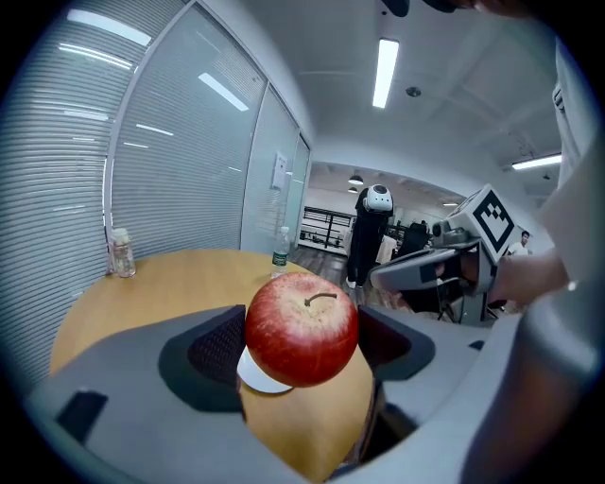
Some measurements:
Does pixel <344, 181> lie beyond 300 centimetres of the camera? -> yep
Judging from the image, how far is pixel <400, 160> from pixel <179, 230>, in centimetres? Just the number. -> 387.6
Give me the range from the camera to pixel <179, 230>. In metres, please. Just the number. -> 0.727
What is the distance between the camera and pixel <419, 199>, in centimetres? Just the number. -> 345.1
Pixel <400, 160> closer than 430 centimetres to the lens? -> yep
